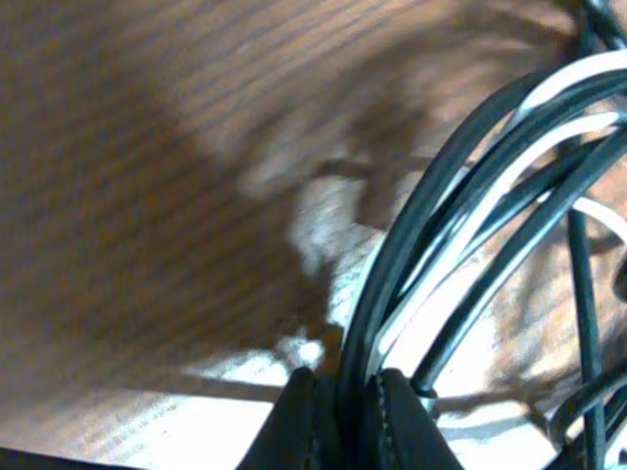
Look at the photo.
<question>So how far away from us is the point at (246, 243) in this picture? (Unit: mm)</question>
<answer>104</answer>
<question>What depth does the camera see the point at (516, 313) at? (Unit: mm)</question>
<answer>127</answer>
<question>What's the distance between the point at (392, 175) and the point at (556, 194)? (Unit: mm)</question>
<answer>35</answer>
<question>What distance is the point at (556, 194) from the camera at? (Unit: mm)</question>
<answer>91</answer>
